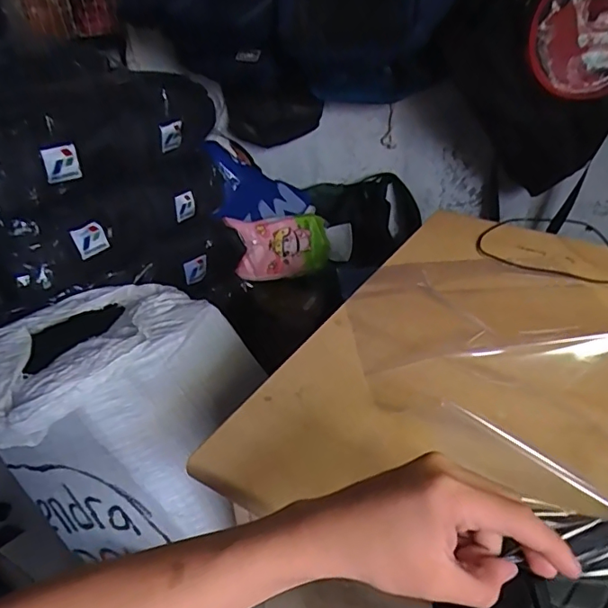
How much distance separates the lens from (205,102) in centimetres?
105.9

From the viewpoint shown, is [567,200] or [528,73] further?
[567,200]

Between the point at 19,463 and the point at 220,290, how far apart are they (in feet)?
1.999

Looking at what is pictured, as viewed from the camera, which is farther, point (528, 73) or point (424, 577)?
point (528, 73)

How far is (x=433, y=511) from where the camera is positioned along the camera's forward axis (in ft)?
0.863

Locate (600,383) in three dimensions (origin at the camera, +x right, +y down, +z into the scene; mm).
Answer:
(266, 71, 454)

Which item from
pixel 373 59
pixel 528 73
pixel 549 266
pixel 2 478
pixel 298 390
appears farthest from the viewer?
pixel 2 478

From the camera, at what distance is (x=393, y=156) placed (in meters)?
1.314

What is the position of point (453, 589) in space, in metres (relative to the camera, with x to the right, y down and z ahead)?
(0.080, 0.153, 0.271)

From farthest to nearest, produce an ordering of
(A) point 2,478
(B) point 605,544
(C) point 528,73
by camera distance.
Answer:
(A) point 2,478, (C) point 528,73, (B) point 605,544

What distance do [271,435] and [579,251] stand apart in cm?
50.4

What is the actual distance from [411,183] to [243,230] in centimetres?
46.8

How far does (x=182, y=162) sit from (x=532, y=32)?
0.697 meters

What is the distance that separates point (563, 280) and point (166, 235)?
0.784m

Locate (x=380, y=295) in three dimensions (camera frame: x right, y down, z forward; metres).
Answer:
(0.093, -0.010, 0.616)

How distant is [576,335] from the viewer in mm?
503

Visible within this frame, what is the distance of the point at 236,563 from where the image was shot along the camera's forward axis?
0.289 meters

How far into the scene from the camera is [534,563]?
28.8cm

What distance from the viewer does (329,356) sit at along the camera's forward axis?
0.519 m

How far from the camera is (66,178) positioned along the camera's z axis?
2.819ft

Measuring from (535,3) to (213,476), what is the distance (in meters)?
0.907

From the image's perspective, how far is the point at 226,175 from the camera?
119.7cm
